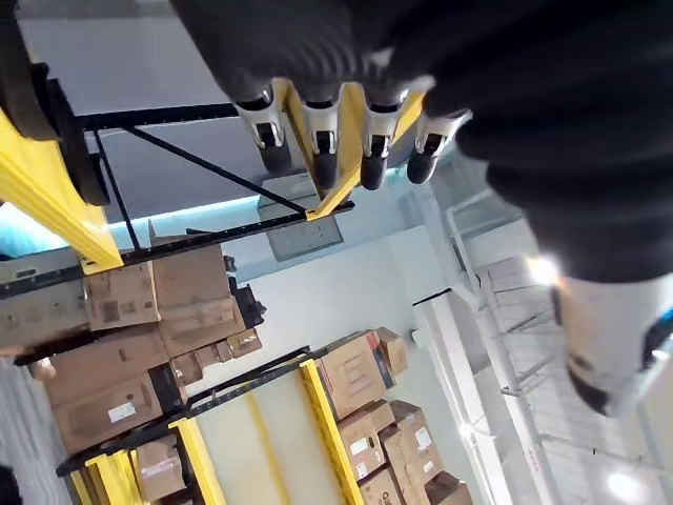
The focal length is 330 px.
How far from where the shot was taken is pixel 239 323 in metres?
1.84

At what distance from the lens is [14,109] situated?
37.8 centimetres

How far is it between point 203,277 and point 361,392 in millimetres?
1290

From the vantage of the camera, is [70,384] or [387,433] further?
[387,433]

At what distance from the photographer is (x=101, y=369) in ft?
4.86

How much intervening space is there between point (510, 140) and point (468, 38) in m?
0.03

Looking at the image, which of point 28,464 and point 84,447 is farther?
point 84,447

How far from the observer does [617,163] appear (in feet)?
0.26

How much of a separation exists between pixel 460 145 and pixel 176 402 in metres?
1.89

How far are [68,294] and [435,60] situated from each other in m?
1.51

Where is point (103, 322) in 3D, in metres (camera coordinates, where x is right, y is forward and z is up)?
(-0.899, 1.226, -0.189)

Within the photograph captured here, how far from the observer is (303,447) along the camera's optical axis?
2.10 m

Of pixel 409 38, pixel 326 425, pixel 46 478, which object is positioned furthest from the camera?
pixel 326 425

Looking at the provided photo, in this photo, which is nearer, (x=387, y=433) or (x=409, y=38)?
(x=409, y=38)

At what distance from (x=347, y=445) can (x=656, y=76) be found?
2125mm

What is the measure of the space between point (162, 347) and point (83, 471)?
22.15 inches

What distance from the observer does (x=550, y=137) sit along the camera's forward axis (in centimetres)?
8.2

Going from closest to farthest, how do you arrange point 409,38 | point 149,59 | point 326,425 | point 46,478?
point 409,38, point 149,59, point 46,478, point 326,425

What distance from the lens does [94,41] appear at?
0.87 metres

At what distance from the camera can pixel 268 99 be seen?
10.0 cm

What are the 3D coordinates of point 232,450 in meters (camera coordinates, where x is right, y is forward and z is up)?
(-0.660, 1.948, -1.061)

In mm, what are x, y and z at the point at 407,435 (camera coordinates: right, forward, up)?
(406, 2108, -1048)

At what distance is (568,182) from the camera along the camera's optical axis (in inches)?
3.53
